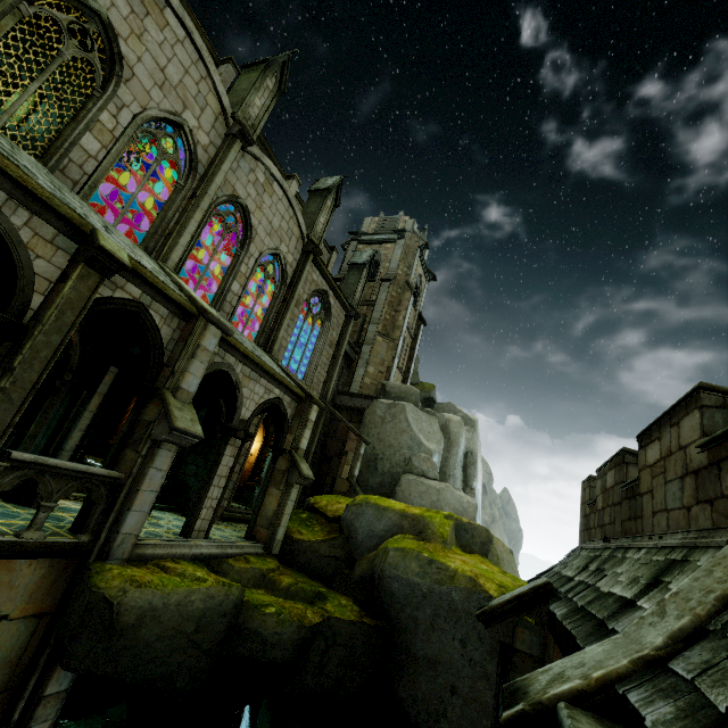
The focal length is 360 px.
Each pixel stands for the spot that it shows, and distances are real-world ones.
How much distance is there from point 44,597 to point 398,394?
741 inches

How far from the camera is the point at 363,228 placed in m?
32.4

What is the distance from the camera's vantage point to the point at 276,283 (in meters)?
17.1

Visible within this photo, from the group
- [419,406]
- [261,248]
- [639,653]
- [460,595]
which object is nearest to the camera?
[639,653]

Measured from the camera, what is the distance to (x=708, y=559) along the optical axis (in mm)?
3496

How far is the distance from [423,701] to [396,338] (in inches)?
787

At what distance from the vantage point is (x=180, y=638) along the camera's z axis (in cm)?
725

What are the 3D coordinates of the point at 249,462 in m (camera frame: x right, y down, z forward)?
(-6.76, 5.82, 21.52)

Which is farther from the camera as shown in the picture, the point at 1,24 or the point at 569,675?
the point at 1,24

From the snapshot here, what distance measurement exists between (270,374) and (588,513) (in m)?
10.6

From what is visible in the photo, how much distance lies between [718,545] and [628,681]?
1.96 meters

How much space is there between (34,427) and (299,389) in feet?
25.2

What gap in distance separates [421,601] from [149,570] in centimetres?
684

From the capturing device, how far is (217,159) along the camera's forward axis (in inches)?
496

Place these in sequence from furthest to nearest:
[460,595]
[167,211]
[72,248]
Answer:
[167,211] > [460,595] > [72,248]

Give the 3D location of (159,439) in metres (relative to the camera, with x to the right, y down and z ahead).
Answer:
(-4.38, 1.62, 7.81)

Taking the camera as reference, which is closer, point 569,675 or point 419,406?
point 569,675

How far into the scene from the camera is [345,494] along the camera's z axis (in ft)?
59.9

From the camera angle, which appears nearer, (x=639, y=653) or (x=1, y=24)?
(x=639, y=653)

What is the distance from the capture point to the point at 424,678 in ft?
30.3

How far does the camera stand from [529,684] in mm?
3162

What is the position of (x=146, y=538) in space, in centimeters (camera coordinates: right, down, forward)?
(-511, 409, 853)

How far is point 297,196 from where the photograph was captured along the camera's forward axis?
21.9 m
